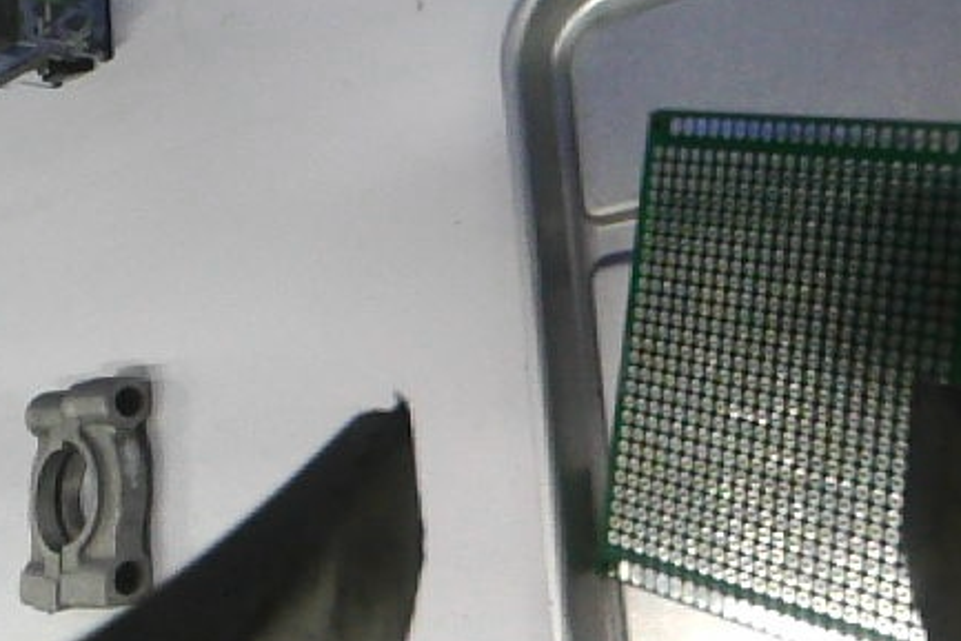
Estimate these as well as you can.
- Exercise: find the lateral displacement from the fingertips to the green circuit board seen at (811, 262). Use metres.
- Right by 0.023 metres.
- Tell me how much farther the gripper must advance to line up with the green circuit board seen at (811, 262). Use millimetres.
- 57 millimetres.
